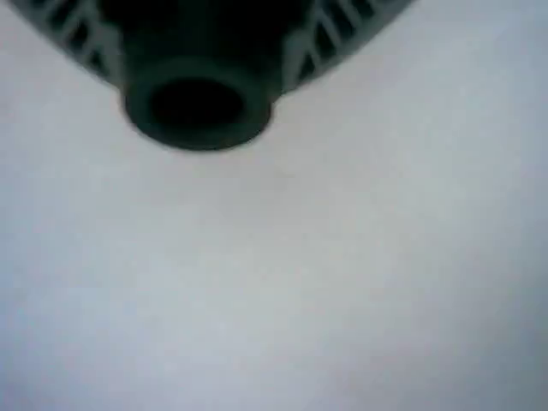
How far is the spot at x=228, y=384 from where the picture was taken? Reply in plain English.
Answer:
Along the camera's viewing axis, the spot at x=228, y=384 is 17.3 centimetres out.
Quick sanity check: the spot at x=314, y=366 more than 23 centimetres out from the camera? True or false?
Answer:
False
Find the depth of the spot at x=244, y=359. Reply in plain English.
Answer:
The spot at x=244, y=359 sits 17.8 centimetres from the camera.
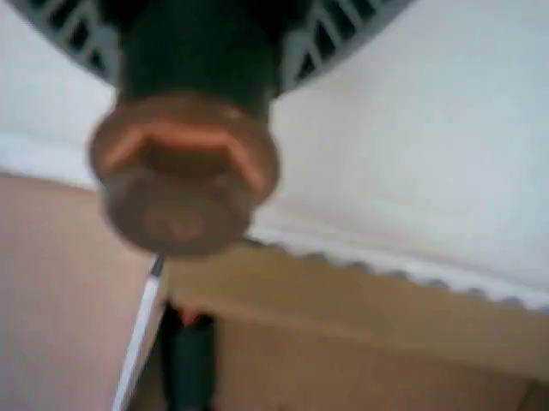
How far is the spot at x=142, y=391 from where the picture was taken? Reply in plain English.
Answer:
Along the camera's viewing axis, the spot at x=142, y=391 is 25.0 centimetres out.
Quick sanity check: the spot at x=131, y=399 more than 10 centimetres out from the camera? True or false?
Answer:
True
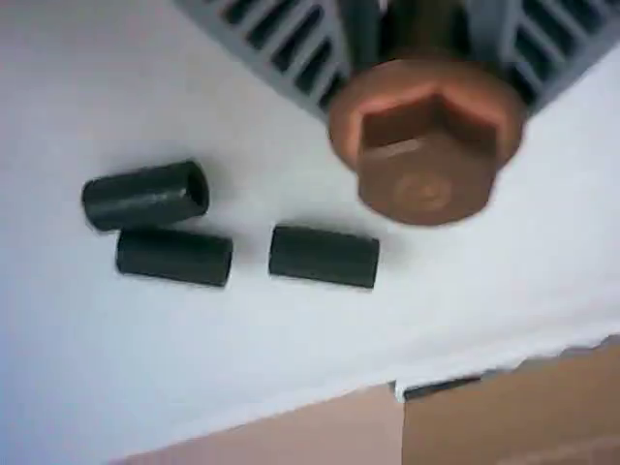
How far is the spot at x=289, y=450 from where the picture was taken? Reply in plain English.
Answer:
Along the camera's viewing axis, the spot at x=289, y=450 is 21.7 centimetres out.
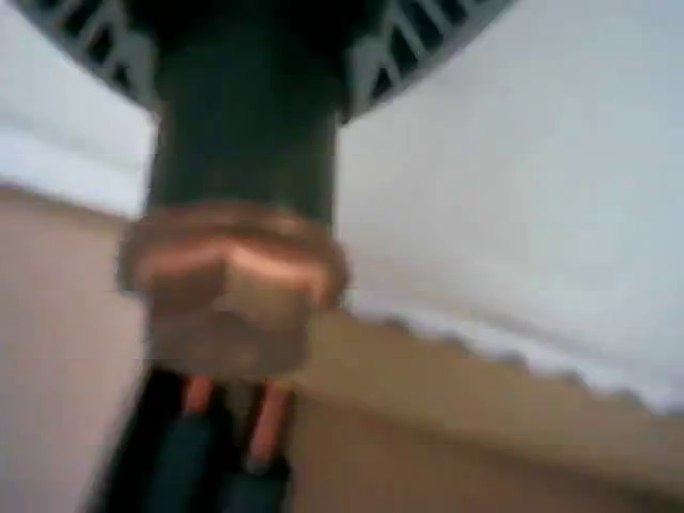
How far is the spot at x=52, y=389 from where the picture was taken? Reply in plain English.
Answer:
Along the camera's viewing axis, the spot at x=52, y=389 is 23.8 centimetres out.
